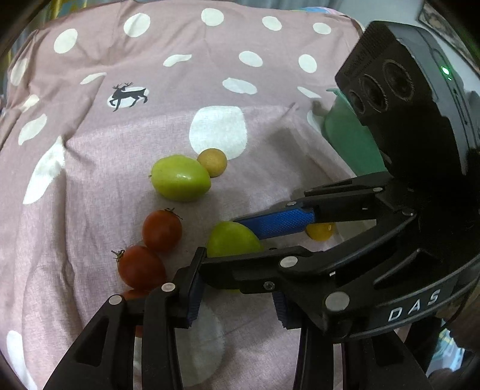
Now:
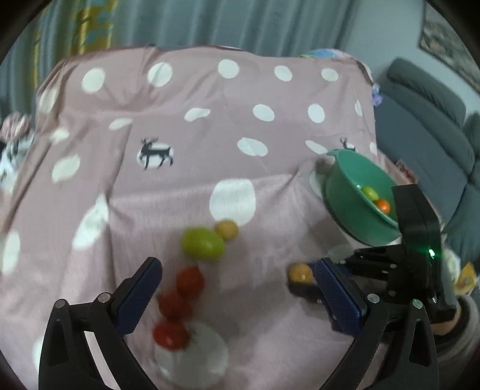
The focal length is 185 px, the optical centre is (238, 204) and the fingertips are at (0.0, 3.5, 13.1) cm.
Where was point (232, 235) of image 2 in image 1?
[218, 169]
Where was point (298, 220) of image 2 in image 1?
[302, 155]
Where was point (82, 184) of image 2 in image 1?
[46, 140]
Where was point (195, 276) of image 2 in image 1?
[168, 221]
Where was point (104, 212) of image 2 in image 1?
[60, 155]
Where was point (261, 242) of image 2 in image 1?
[257, 177]
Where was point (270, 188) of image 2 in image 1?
[263, 119]
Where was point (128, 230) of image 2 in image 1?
[88, 174]
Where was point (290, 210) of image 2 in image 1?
[291, 143]
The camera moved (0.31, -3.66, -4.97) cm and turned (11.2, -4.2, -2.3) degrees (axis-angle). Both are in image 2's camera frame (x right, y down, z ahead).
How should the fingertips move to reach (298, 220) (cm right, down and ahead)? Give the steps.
In image 1: (302, 155)
Lens distortion: too large to triangulate
Depth by eye ≈ 24.7 cm
Right of the camera ≈ 8.4 cm
Down from the camera ≈ 2.3 cm
Offset = (right, down, depth) - fingertips = (8.4, 2.3, 24.7) - (0.0, 3.5, 13.1) = (8.4, -1.2, 11.6) cm
Between the fingers? no
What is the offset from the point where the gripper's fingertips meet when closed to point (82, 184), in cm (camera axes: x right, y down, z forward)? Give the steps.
In image 1: (46, 140)
Lens distortion: too large to triangulate
Depth by eye ≈ 21.5 cm
Right of the camera ≈ -24.7 cm
Down from the camera ≈ -3.2 cm
Offset = (right, down, depth) - fingertips = (-24.7, -3.2, 21.5) - (0.0, 3.5, 13.1) = (-24.7, -6.7, 8.4) cm
Between the fingers? no
